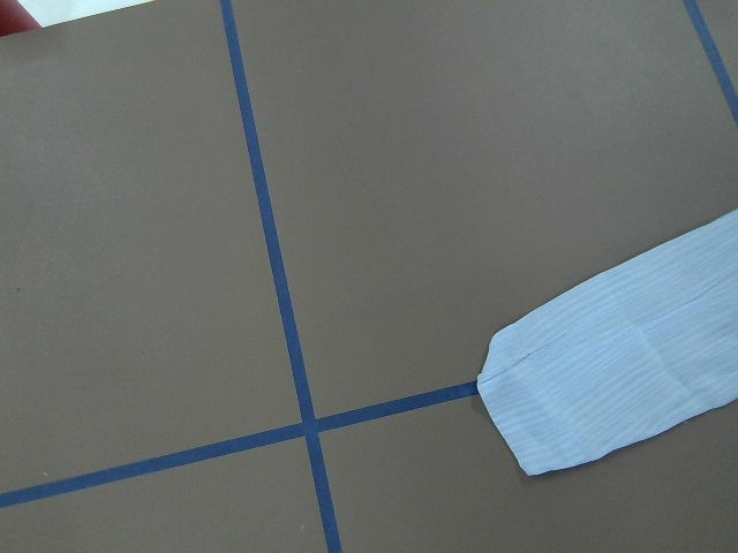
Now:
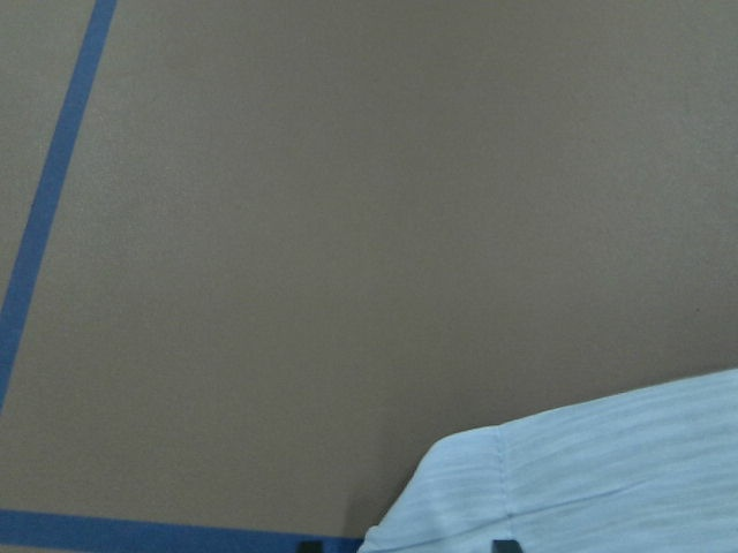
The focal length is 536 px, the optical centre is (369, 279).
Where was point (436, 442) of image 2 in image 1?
[492, 337]
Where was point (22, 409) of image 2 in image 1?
[317, 376]
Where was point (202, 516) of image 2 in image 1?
[410, 392]
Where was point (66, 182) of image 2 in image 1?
[286, 272]
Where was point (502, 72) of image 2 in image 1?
[470, 160]
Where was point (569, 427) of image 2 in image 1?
[541, 315]
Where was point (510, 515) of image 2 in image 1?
[528, 354]
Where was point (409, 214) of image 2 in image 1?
[450, 243]
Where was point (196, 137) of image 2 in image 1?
[338, 233]
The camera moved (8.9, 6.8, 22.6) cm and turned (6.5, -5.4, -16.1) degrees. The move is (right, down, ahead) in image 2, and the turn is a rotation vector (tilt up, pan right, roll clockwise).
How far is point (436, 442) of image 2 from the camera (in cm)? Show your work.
In image 1: (492, 337)
Lens distortion: small
Corrected for the turn = (492, 337) rotated by (-6.5, 5.4, 16.1) degrees = (518, 442)
Disparity in x = 518 - 436 = 82 px
Pixels from centre = 518 - 369 = 149 px
Depth = (focal length * move right - pixels from centre * move ahead) / disparity = (536 * 8.9 - 149 * 22.6) / 82 = (4770.4 - 3367.4) / 82 = 1403 / 82 = 17.1 cm
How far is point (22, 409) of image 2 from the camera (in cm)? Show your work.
In image 1: (317, 376)
Lens distortion: small
Corrected for the turn = (317, 376) rotated by (-6.5, 5.4, 16.1) degrees = (332, 427)
Disparity in x = 332 - 22 = 310 px
Pixels from centre = 332 - 369 = -37 px
Depth = (focal length * move right - pixels from centre * move ahead) / disparity = (536 * 8.9 - (-37) * 22.6) / 310 = (4770.4 - (-836.2)) / 310 = 5606.6 / 310 = 18.1 cm
